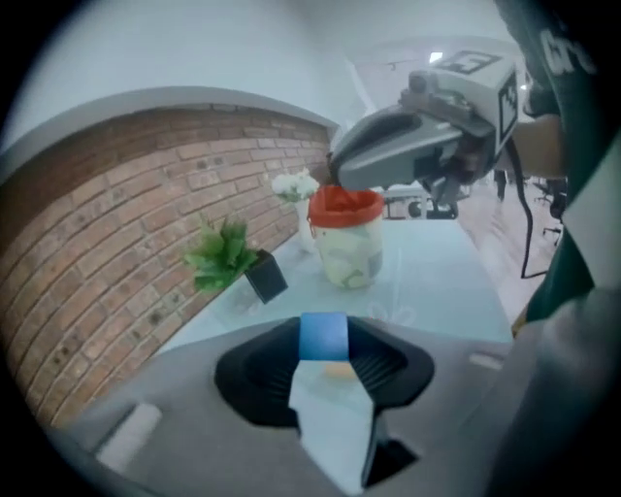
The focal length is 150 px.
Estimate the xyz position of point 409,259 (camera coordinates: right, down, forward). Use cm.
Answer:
(28.7, 4.3, 40.5)

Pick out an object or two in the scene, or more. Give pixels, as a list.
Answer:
- blue block (323, 336)

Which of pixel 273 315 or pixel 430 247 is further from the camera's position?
pixel 430 247

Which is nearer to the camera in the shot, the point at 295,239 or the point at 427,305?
the point at 427,305

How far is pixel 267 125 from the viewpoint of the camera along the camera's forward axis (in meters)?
0.628

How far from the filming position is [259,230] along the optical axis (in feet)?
2.166

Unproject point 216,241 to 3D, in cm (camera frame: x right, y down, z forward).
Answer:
(-18.4, -0.8, 23.9)

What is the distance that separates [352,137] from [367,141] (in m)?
0.012

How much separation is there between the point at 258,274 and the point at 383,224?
585 mm

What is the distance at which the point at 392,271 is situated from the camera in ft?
1.268

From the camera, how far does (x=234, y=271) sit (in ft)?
0.839

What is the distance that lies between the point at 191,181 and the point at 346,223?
53.2 centimetres

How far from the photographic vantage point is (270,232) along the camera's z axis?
717mm

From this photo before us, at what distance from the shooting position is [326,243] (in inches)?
13.32

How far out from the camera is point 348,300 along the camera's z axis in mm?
345

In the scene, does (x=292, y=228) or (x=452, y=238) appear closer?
(x=452, y=238)

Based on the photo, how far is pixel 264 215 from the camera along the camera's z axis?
680 millimetres

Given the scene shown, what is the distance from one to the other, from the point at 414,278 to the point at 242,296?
0.537m
